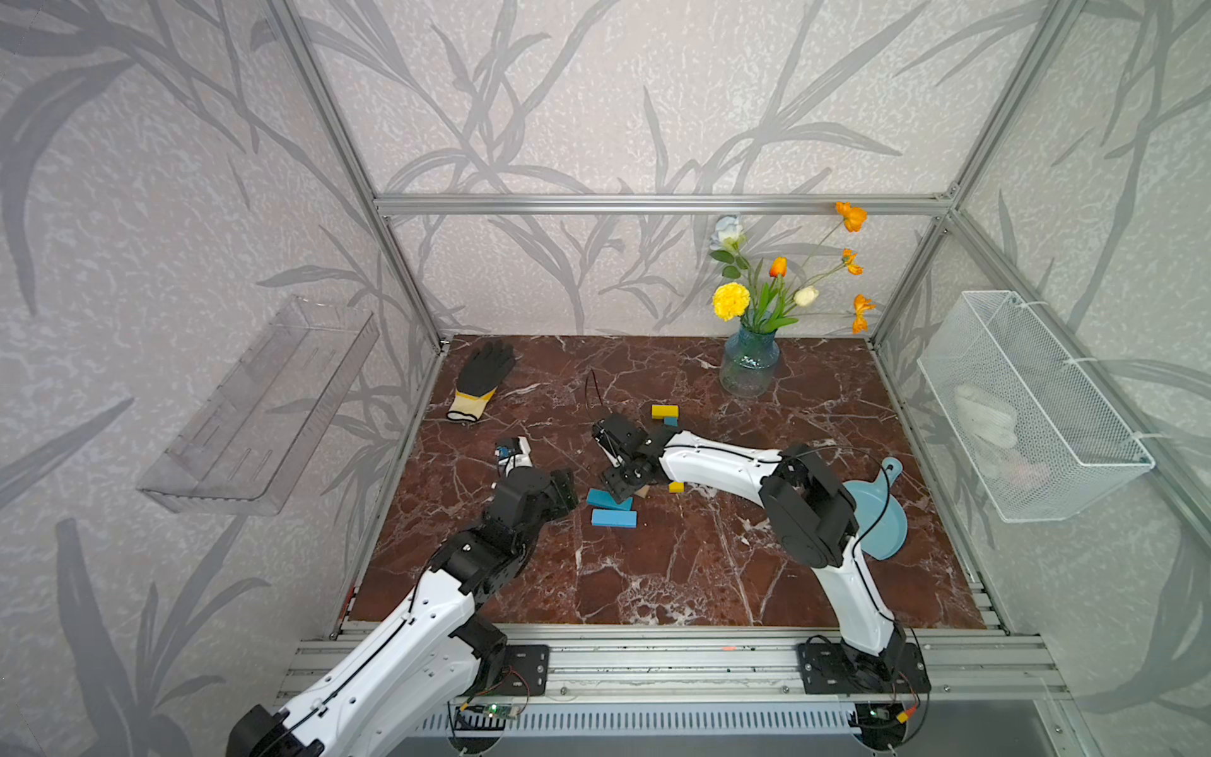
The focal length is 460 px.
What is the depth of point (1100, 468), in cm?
58.4
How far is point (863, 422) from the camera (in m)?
1.067
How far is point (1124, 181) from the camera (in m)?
0.650
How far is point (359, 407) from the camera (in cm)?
95.5
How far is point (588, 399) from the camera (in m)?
1.116
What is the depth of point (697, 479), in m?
0.649
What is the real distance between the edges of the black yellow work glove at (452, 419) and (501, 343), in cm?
24.4
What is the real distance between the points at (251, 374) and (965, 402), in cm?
114.7
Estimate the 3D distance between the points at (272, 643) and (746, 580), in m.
0.781
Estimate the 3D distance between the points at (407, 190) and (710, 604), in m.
1.001
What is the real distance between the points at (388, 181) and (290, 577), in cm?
75.1
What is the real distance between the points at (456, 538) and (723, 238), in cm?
74.5
